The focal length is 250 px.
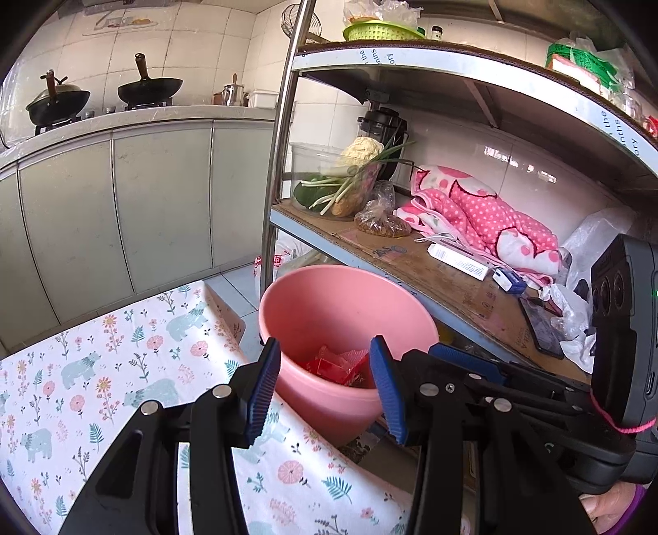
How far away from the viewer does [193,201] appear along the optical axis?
861 mm

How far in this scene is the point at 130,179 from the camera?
24.45 inches

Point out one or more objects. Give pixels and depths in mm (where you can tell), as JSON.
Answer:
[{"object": "pink bucket", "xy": [329, 313], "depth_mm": 413}, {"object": "floral-clothed worktop", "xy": [103, 370]}]

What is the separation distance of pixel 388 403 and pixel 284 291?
0.875 feet

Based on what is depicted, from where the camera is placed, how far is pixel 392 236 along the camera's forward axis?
0.516 m

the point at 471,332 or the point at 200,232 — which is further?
the point at 200,232

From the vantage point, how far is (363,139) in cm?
49.4

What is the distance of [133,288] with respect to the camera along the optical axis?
0.811m

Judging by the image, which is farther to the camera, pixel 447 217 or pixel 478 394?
pixel 447 217

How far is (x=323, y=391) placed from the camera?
21.3 centimetres

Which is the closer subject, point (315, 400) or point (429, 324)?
point (315, 400)

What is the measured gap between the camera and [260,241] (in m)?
1.233

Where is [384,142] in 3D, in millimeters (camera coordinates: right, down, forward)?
(146, -356, 575)

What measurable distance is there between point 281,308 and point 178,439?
0.885 ft

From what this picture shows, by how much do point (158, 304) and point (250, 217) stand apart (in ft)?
2.960

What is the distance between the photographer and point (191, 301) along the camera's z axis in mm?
306

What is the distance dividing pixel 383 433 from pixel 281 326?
0.931 feet

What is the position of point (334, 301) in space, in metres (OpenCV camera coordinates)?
(0.010, 0.034, 0.404)
